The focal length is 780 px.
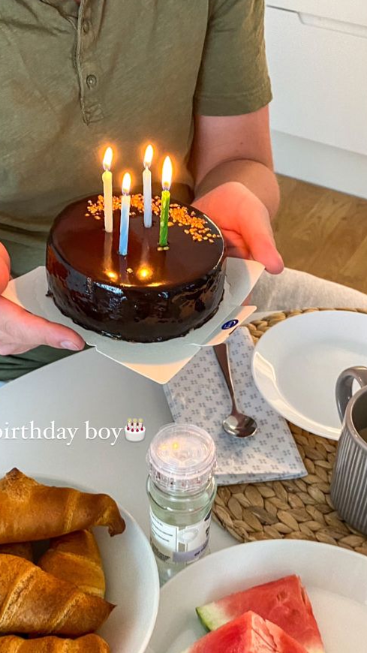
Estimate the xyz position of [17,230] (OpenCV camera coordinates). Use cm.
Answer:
(-24, -14, 112)

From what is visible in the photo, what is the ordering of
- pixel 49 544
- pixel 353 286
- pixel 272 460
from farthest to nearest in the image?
pixel 353 286, pixel 272 460, pixel 49 544

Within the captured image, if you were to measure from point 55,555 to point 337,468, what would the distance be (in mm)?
322

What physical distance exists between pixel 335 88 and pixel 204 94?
170 centimetres

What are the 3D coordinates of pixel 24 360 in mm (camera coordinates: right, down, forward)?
(-244, 53, 1197)

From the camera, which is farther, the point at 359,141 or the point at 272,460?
the point at 359,141

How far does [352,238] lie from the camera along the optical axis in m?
2.88

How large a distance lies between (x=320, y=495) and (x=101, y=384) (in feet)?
1.02

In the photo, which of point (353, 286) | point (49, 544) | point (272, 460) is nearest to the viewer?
point (49, 544)

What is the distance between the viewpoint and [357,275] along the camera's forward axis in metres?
2.72

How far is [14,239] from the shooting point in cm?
111

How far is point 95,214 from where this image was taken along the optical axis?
2.97 feet

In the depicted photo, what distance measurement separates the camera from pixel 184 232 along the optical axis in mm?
900

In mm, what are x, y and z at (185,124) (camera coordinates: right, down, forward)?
(4, -315, 1244)

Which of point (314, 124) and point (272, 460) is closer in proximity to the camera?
point (272, 460)

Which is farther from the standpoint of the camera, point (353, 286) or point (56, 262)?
point (353, 286)

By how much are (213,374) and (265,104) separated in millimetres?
527

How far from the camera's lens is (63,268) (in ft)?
2.75

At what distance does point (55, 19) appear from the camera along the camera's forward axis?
3.28 ft

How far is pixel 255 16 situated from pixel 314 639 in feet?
3.10

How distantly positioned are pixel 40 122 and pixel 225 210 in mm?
269

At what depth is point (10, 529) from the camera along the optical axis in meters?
0.69

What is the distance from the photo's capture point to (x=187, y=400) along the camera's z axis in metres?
0.97
